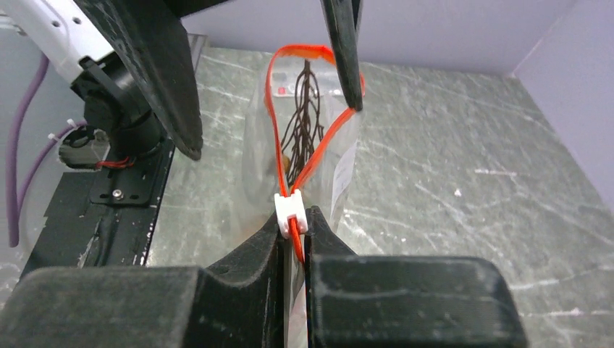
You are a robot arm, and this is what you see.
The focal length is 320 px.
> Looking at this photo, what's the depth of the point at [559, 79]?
About 0.628 m.
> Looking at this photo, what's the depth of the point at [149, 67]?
About 0.103 m.
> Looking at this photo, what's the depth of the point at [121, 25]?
About 0.098 m.
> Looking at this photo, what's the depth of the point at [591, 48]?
About 0.570 m.
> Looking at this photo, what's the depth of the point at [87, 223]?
About 0.369 m.
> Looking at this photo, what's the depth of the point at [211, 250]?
About 0.378 m.
